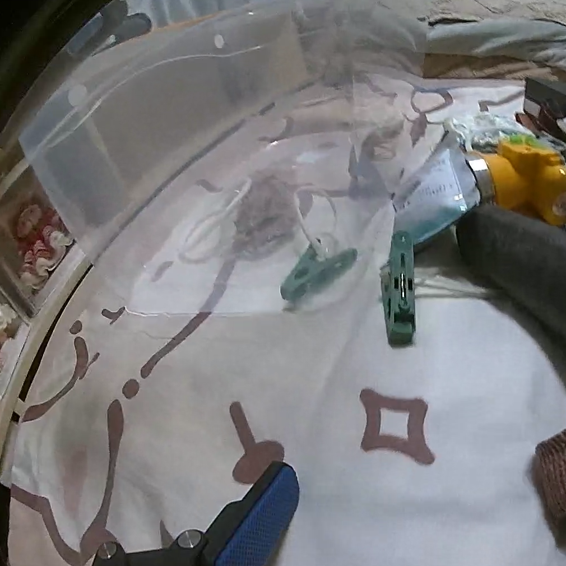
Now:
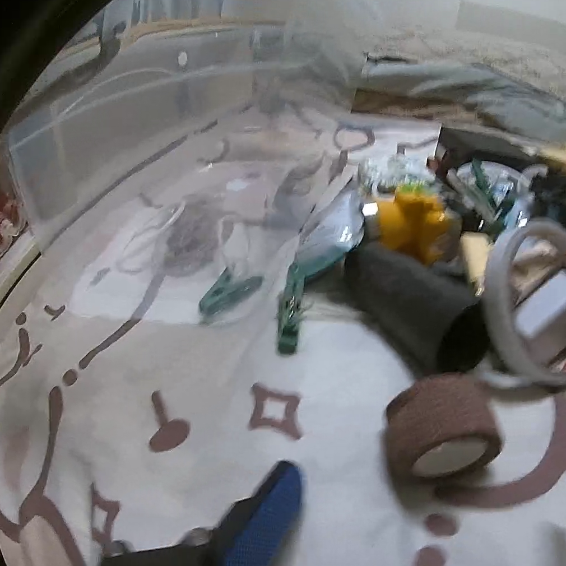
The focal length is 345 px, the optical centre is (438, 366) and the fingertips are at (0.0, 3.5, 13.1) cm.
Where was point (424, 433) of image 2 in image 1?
out of view
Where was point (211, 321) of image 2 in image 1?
[297, 308]
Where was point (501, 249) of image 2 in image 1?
out of view
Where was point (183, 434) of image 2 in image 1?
[276, 460]
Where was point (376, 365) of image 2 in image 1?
[517, 355]
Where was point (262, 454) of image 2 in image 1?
[384, 485]
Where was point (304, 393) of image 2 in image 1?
[430, 398]
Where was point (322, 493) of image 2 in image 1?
[467, 538]
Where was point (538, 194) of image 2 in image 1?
out of view
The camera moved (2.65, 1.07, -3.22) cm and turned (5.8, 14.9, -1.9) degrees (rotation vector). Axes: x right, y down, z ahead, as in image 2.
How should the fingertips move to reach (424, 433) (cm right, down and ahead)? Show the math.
In image 1: out of view, so can't triangulate
Depth by eye ≈ 11.4 cm
Right of the camera = (x − centre x) × depth / focal length = (424 − 438) × 11.4 / 345 = -0.5 cm
Down from the camera = (y − centre y) × depth / focal length = (433 − 366) × 11.4 / 345 = 2.2 cm
From the fingertips = (right, down, depth) − fingertips = (-0.5, 2.2, 11.4) − (0.0, 3.5, 13.1) = (-0.5, -1.3, -1.7) cm
Between the fingers? maybe
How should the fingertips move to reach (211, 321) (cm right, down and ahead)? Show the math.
In image 1: (297, 308)
Lens distortion: too large to triangulate
Depth by eye ≈ 17.8 cm
Right of the camera ≈ -14.0 cm
Down from the camera ≈ -2.8 cm
From the fingertips = (right, down, depth) − fingertips = (-14.0, -2.8, 17.8) − (0.0, 3.5, 13.1) = (-14.0, -6.3, 4.7) cm
Between the fingers? no
